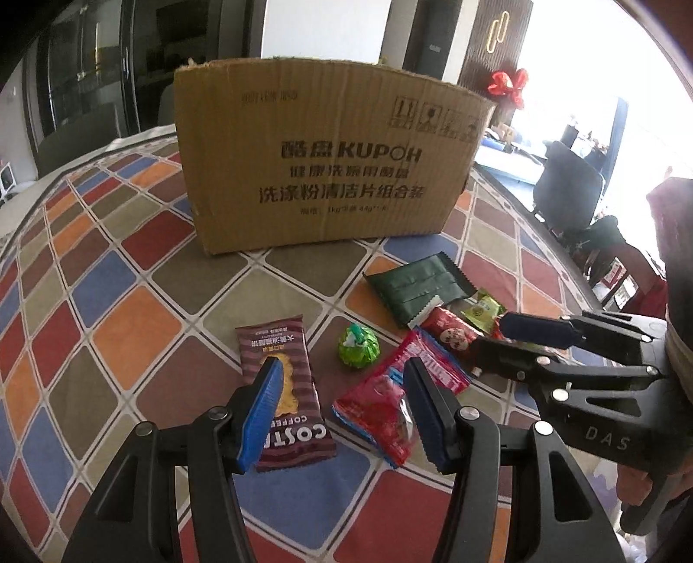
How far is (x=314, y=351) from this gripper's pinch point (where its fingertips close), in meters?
0.041

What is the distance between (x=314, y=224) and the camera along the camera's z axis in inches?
8.09

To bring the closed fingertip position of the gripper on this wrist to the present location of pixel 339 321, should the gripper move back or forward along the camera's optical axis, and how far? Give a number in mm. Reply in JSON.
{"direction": "forward", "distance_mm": 54}

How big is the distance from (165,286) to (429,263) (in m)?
0.220

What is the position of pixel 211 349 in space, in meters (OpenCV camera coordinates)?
(-0.086, 0.036, 0.157)

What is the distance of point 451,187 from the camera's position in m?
0.208

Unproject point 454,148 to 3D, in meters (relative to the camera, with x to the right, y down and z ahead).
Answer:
(0.087, -0.115, 0.173)

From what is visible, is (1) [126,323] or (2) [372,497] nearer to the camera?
(2) [372,497]

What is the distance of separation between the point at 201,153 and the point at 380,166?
122 mm

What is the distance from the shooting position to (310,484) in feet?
0.383

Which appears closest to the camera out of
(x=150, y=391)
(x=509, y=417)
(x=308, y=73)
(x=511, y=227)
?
(x=308, y=73)

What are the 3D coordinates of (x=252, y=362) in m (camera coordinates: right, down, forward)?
(-0.053, 0.040, 0.148)

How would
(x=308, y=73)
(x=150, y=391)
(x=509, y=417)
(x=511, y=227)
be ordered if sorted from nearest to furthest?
1. (x=308, y=73)
2. (x=150, y=391)
3. (x=509, y=417)
4. (x=511, y=227)

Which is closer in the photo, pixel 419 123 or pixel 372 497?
pixel 372 497

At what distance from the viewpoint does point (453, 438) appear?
0.067 m

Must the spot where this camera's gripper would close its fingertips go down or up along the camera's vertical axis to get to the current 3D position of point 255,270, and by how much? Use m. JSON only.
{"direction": "up", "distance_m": 0.054}

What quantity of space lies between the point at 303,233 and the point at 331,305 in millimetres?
65

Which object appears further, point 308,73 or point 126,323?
point 126,323

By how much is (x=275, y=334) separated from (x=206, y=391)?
57 mm

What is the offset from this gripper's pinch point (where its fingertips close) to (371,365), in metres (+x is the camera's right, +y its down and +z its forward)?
(0.018, 0.010, 0.036)

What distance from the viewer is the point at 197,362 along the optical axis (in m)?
0.149

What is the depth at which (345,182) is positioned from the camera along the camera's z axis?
0.181 metres

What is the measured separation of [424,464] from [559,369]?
3.76 inches

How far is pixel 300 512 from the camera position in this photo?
0.106 metres

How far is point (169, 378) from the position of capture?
0.139 m

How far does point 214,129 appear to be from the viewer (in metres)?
0.120

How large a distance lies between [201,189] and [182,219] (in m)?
0.107
